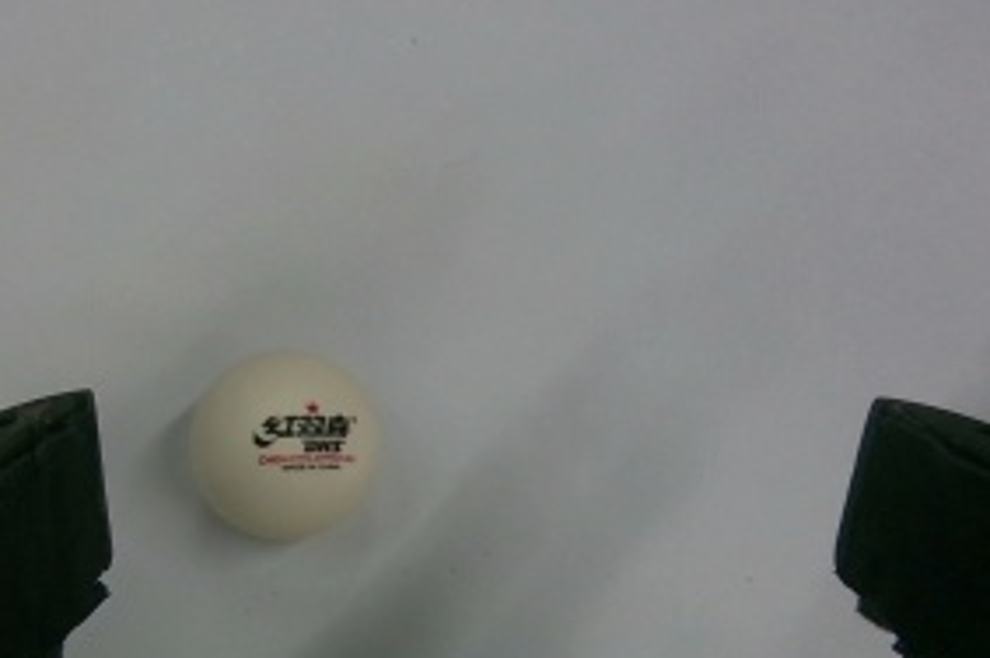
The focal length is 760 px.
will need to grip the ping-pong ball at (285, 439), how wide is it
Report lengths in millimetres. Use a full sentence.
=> From the image, the width of the ping-pong ball at (285, 439) is estimated at 36 mm.
